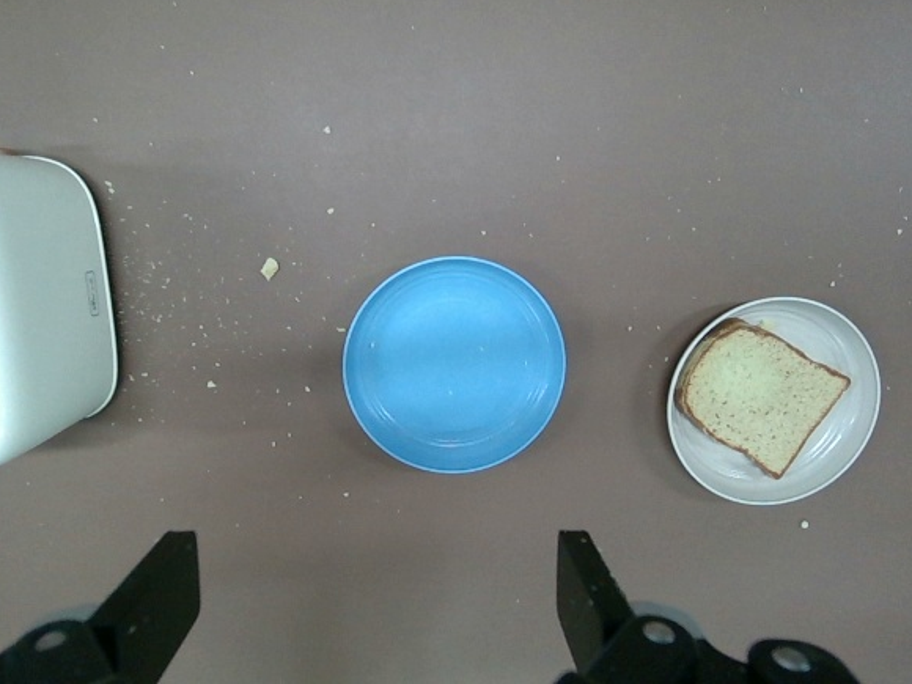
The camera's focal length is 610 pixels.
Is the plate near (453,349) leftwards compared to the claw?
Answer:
No.
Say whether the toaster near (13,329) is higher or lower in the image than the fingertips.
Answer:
Higher.
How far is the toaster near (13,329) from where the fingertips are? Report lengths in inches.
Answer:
14.0 inches.
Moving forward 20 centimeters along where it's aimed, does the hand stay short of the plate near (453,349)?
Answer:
Yes.
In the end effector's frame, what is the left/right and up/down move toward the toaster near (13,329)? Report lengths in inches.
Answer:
Left: 10.2 inches and up: 1.2 inches.
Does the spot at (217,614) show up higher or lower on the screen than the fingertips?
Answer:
Lower.
